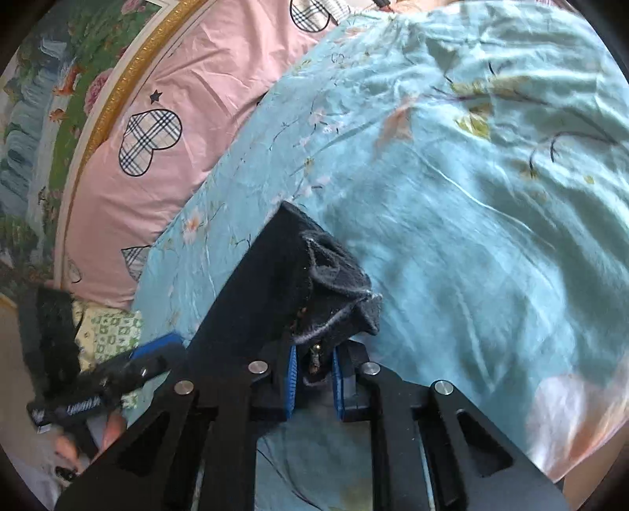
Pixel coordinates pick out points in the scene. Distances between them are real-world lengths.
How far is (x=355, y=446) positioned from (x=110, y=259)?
83.9cm

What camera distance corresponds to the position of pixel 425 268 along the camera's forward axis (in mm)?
103

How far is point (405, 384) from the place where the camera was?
0.222 feet

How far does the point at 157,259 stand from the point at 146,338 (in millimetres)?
237

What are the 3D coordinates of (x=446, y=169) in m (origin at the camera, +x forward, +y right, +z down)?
(0.109, 0.073, -0.048)

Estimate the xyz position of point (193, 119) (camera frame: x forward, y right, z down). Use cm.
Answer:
(48.4, -30.2, -35.4)

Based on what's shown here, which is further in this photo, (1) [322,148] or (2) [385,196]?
(1) [322,148]

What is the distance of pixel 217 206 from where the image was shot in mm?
417

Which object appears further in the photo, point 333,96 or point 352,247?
point 333,96

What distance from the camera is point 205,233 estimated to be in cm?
43.2

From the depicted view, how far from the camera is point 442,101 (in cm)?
12.2

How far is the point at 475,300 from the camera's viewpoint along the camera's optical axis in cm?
8.1

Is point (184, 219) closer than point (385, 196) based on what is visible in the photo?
No

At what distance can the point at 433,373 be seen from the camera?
8.2 cm

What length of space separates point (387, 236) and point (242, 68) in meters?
0.59

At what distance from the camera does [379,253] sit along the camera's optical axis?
0.13m

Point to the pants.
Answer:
(298, 283)

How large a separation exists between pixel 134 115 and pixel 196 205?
0.35 metres
